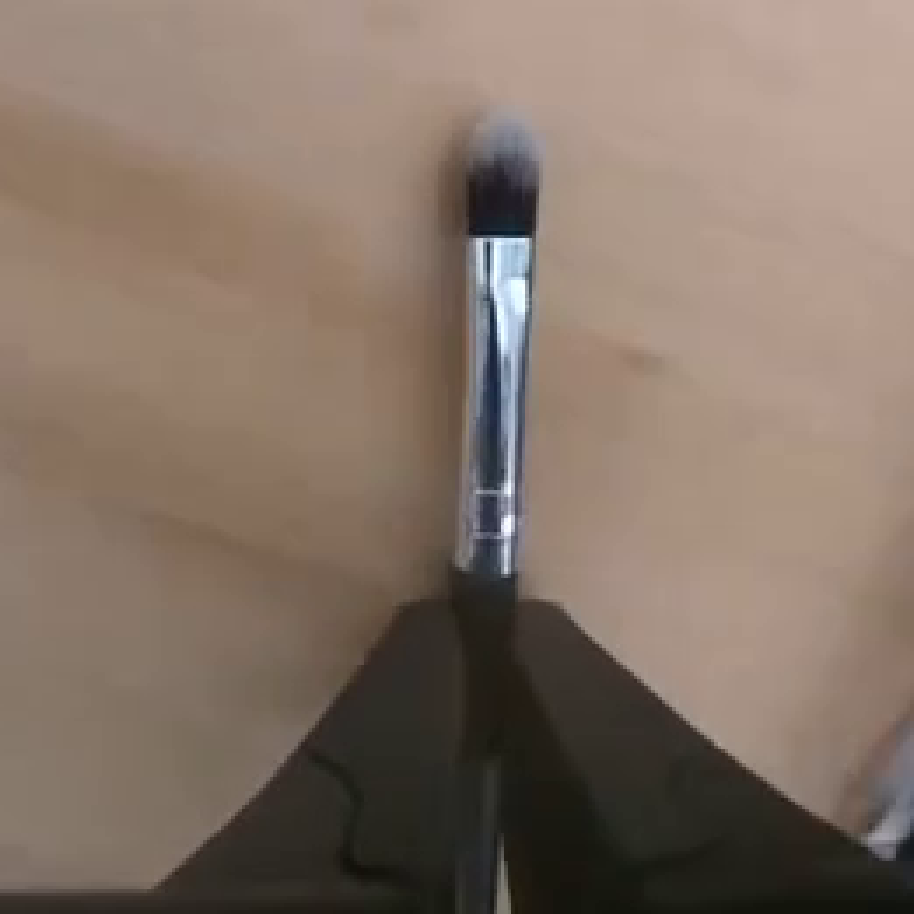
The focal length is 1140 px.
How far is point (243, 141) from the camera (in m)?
0.09
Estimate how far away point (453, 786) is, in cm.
7.0
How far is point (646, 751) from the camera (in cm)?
7.5
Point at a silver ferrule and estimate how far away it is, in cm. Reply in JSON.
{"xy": [499, 257], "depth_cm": 9.1}
